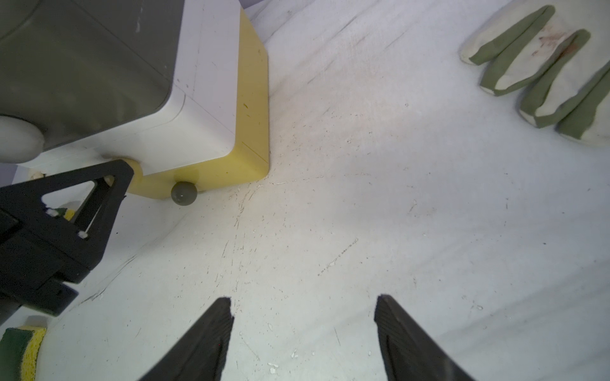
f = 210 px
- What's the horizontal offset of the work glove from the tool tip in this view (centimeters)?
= right 23.1
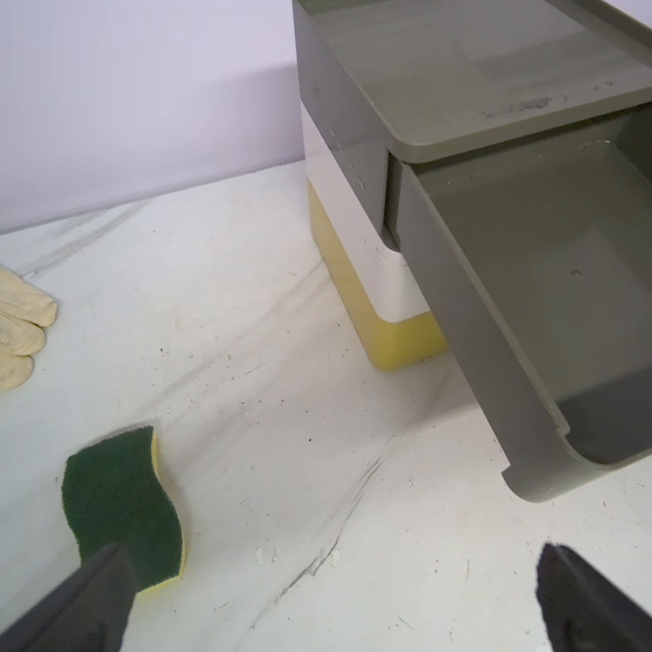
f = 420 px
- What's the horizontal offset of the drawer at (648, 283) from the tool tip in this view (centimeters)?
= right 18.5
